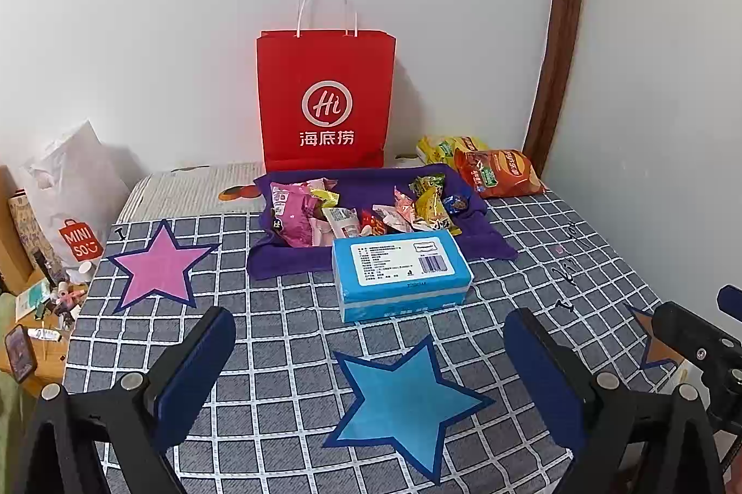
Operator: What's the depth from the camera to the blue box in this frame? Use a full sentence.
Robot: Looking through the camera, the blue box is about 0.370 m away.
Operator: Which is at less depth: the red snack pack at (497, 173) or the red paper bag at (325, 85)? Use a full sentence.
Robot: Checking the red snack pack at (497, 173) against the red paper bag at (325, 85), the one with less depth is the red paper bag.
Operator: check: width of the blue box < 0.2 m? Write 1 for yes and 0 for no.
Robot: 1
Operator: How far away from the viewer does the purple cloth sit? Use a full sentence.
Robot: The purple cloth appears at a camera distance of 0.598 m.
